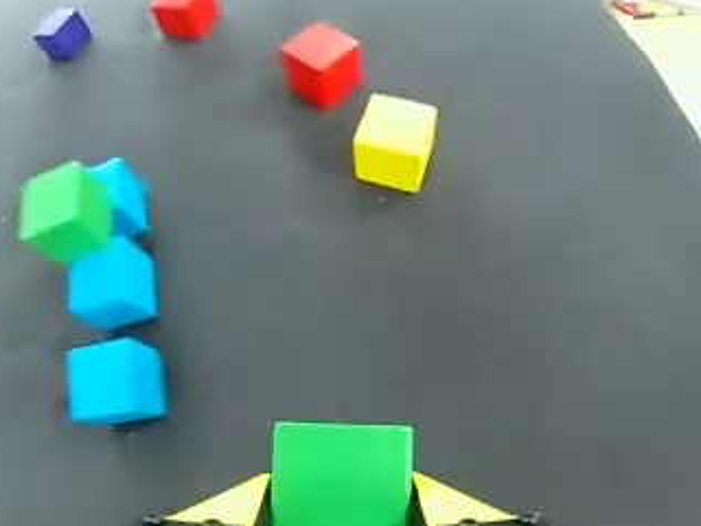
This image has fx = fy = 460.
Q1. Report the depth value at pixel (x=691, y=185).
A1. Roughly 21.4 centimeters

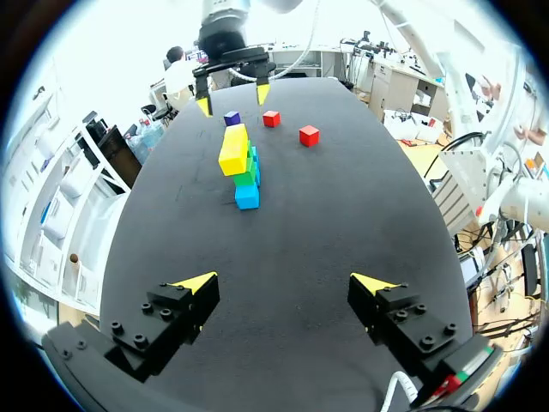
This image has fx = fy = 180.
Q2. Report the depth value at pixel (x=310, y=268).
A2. Roughly 22.5 centimeters

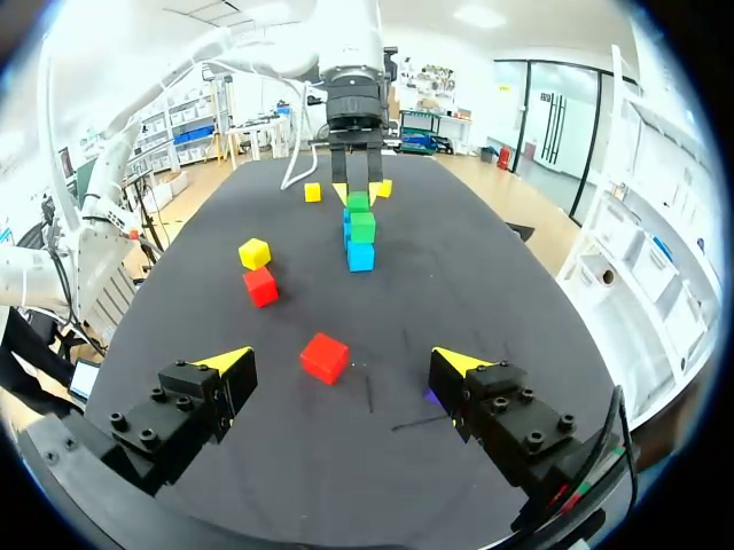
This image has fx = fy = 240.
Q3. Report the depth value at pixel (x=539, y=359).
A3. Roughly 20.4 centimeters

